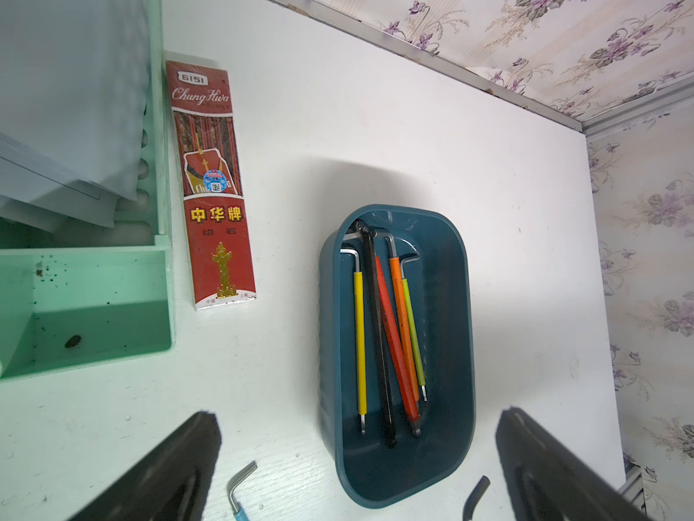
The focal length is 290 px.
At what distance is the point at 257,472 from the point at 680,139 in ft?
2.987

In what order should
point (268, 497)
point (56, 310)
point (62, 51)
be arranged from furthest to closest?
point (268, 497), point (56, 310), point (62, 51)

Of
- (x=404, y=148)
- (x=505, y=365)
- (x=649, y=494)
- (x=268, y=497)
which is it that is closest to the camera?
(x=268, y=497)

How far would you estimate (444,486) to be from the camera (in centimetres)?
36.6

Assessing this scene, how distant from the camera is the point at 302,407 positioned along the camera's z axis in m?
0.293

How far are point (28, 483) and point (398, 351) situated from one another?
0.299 metres

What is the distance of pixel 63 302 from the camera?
217mm

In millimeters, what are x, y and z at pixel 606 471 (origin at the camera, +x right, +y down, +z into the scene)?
(512, 388, 563)

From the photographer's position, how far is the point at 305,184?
0.314 m

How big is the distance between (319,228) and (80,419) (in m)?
0.233

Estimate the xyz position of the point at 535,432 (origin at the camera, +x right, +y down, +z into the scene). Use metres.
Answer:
(0.051, 0.044, 0.079)

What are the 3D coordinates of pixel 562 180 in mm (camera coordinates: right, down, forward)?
(438, -152, 579)

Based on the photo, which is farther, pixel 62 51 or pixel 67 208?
pixel 67 208

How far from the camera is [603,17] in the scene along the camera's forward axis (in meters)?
0.418

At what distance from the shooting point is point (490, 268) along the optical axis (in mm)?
448

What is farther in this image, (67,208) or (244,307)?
(244,307)

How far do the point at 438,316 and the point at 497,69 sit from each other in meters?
0.434

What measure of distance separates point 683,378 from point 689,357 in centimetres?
4.3

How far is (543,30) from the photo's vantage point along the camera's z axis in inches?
16.98

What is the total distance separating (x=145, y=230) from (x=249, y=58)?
18.7 cm

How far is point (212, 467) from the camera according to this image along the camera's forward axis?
96mm

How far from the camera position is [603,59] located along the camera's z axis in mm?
496

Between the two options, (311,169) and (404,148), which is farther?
(404,148)
